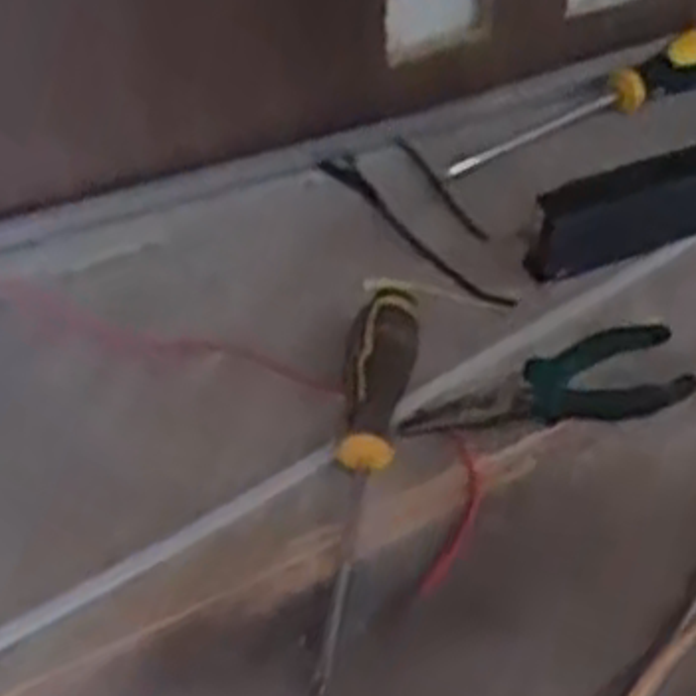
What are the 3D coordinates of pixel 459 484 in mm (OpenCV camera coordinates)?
(52, 65, 615)

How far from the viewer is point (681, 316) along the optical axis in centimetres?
71.7

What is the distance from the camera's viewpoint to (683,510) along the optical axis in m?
0.620

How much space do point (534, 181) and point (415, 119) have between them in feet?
0.275

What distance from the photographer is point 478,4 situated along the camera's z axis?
831 millimetres

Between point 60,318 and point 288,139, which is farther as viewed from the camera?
point 288,139

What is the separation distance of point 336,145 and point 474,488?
276mm

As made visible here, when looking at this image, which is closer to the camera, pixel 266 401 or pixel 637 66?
pixel 266 401

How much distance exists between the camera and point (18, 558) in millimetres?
587

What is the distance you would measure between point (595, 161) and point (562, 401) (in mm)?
246

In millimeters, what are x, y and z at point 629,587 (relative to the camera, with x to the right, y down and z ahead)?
(131, 112, 594)

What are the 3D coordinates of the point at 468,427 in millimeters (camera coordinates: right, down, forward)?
(59, 39, 639)

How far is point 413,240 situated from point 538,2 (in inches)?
7.92

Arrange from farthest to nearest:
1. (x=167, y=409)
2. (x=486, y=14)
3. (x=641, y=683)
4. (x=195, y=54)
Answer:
1. (x=486, y=14)
2. (x=195, y=54)
3. (x=167, y=409)
4. (x=641, y=683)

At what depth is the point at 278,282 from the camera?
28.71 inches

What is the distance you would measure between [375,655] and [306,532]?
0.076m

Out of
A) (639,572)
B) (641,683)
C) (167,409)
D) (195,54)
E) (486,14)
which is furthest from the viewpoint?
(486,14)

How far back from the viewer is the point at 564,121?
33.22 inches

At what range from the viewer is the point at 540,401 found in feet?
2.129

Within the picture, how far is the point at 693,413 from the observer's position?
651 millimetres

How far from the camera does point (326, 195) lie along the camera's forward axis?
778mm

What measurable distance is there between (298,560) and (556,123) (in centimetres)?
37.7

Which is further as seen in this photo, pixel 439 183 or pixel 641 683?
pixel 439 183
